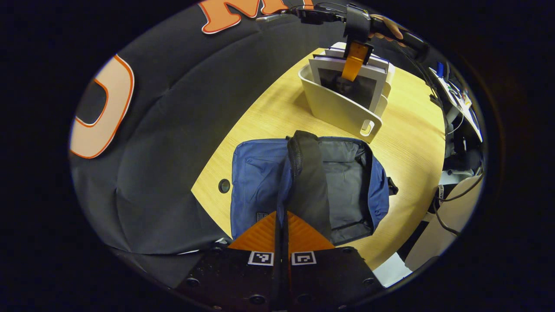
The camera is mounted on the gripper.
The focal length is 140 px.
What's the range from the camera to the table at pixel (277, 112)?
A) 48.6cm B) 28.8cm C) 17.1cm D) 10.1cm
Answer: A)
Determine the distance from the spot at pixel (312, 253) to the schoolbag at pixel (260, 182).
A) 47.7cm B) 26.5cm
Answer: B)
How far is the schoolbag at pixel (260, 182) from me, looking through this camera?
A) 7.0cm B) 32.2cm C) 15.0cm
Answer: B)
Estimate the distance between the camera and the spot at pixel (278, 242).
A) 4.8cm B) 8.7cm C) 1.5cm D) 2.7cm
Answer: B)
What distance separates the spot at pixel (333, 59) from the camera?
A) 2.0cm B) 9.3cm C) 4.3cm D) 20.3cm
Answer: D)
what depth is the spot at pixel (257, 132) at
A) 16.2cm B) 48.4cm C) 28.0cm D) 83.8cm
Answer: B)
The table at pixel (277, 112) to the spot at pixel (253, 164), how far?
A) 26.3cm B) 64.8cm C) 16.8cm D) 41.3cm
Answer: A)
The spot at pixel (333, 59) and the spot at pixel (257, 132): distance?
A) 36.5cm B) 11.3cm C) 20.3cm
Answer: A)
